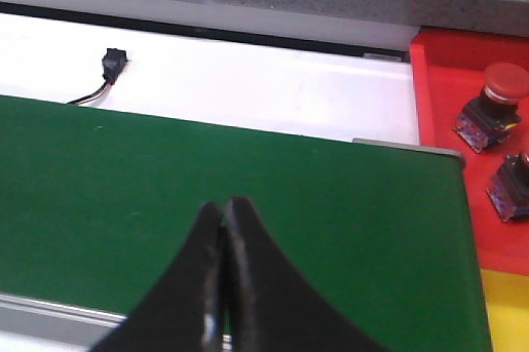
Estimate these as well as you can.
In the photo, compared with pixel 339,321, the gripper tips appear higher.
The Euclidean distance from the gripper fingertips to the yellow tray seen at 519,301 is 0.330m.
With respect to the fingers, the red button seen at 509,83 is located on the right.
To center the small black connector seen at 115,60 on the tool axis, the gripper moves 0.113m to the left and 0.070m down.
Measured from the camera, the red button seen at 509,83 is 0.403m away.
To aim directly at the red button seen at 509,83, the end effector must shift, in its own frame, down.
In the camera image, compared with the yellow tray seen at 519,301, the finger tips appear higher.
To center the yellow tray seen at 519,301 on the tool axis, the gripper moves 0.202m to the right and 0.182m down.
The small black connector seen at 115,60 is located 0.420m from the end effector's fingertips.
